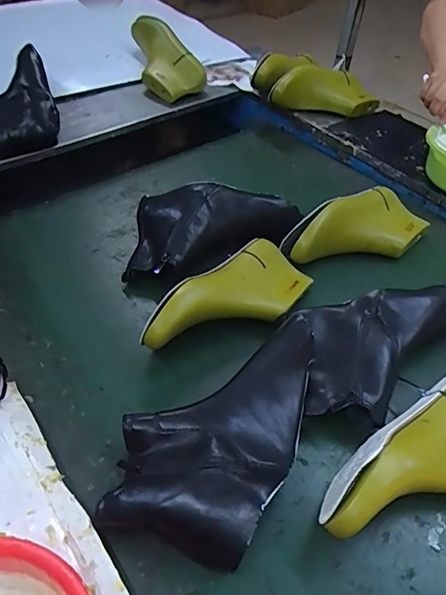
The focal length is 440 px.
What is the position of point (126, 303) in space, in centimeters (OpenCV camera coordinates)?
(-13.9, 0.8, 63.1)

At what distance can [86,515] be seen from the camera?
0.410m

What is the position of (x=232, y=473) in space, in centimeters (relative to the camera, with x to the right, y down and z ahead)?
(0.9, 16.4, 41.0)

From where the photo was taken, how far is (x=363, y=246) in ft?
2.244

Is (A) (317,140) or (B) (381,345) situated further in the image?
(A) (317,140)

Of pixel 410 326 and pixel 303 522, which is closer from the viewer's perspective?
pixel 303 522

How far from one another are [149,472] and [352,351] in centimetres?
26.5

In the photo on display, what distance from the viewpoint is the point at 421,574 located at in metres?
0.413

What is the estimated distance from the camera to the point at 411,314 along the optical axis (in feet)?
1.775

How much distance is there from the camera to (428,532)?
437mm

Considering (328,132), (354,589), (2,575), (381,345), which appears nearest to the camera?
(2,575)

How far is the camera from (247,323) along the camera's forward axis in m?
0.576

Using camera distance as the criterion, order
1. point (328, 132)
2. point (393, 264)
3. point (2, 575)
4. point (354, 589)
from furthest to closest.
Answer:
point (328, 132) → point (393, 264) → point (354, 589) → point (2, 575)

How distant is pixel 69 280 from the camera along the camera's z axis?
0.648 meters

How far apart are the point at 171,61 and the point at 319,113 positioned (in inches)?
13.89

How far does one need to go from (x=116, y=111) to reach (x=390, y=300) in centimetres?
67.7

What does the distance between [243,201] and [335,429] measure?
354mm

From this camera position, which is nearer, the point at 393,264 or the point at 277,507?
the point at 277,507

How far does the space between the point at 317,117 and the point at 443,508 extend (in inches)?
31.47

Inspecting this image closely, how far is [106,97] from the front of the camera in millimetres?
999

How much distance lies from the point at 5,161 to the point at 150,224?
33.5 cm

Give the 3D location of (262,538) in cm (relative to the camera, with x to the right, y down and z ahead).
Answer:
(3.9, 23.5, 42.8)

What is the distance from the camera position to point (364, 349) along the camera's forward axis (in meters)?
0.517
